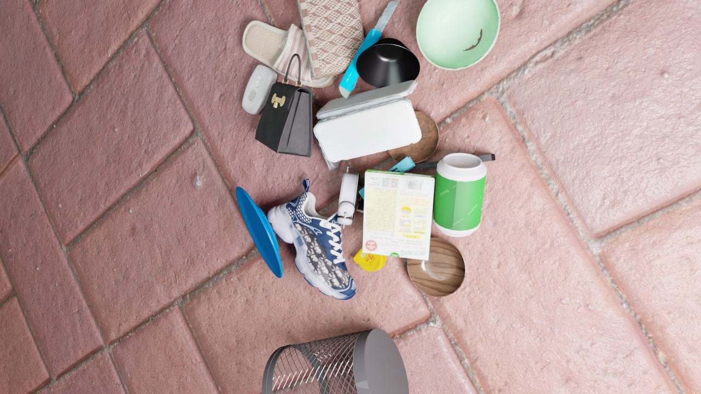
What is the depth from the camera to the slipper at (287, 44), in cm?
110.4
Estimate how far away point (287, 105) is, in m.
1.012
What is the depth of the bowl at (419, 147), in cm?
100.3
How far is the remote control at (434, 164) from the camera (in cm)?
96.6
